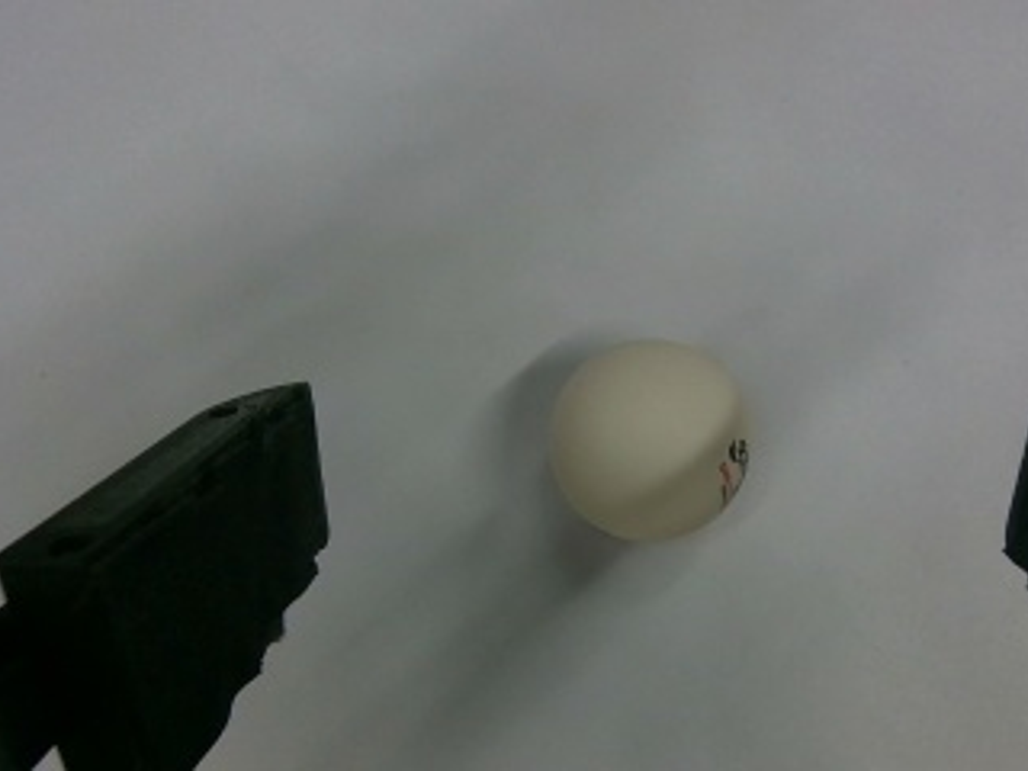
How far should the jaws open to grab the white ball near (650, 412)? Tell me briefly. -> About 36 mm.
